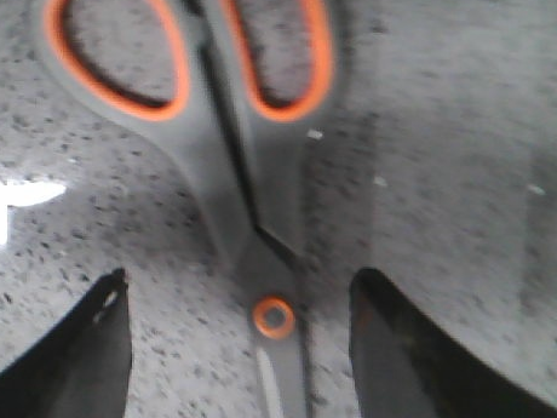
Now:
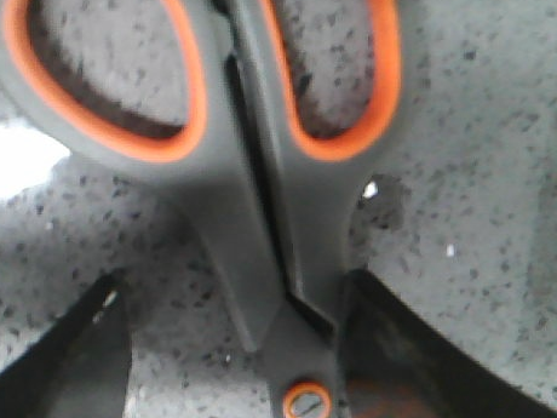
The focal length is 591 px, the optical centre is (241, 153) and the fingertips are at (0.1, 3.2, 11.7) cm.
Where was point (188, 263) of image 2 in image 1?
[177, 191]
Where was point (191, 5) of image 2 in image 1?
[174, 9]
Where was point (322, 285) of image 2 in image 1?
[283, 219]
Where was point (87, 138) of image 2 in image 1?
[103, 103]
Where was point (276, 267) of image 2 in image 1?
[246, 204]
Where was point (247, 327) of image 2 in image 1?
[225, 248]
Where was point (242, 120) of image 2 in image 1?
[215, 92]
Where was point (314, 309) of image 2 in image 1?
[277, 239]
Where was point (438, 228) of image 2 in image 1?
[369, 163]
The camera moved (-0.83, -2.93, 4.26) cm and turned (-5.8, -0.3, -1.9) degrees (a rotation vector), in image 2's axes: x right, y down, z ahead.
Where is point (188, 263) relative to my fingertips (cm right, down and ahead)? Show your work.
Match in image 1: (177, 191)
Lens distortion: small
Corrected for the turn = (177, 191) rotated by (5.8, 0.3, 1.9) degrees = (180, 129)
Parallax in y = 129 - 263 = -134 px
Pixels from centre = 129 - 153 = -24 px
Depth = (focal length * move down - pixels from centre * move ahead) / parallax = (591 * (-2.93) - (-24) * 4.26) / (-134) = (-1731.63 - (-102.24)) / (-134) = -1629.39 / (-134) = 12.2 cm
Right of the camera = (x - centre x) * depth / focal length = (188 - 241) * 12.2 / 591 = -1.1 cm
Down from the camera = (y - centre y) * depth / focal length = (263 - 153) * 12.2 / 591 = 2.3 cm
From the fingertips = (right, down, depth) - fingertips = (-1.1, 2.3, 12.2) - (0.1, 3.2, 11.7) = (-1.2, -0.9, 0.5) cm
Would the fingertips close on that exact spot? maybe
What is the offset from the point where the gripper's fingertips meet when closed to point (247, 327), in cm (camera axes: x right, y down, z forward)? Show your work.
Match in image 1: (225, 248)
Lens distortion: small
Corrected for the turn = (225, 248) rotated by (5.8, 0.3, 1.9) degrees = (226, 187)
Parallax in y = 187 - 327 = -140 px
Pixels from centre = 187 - 153 = 34 px
Depth = (focal length * move down - pixels from centre * move ahead) / parallax = (591 * (-2.93) - 34 * 4.26) / (-140) = (-1731.63 - 144.84) / (-140) = -1876.47 / (-140) = 13.4 cm
Right of the camera = (x - centre x) * depth / focal length = (247 - 241) * 13.4 / 591 = 0.1 cm
Down from the camera = (y - centre y) * depth / focal length = (327 - 153) * 13.4 / 591 = 3.9 cm
From the fingertips = (right, down, depth) - fingertips = (0.1, 3.9, 13.4) - (0.1, 3.2, 11.7) = (0.0, 0.7, 1.7) cm
Would the fingertips close on that exact spot? maybe
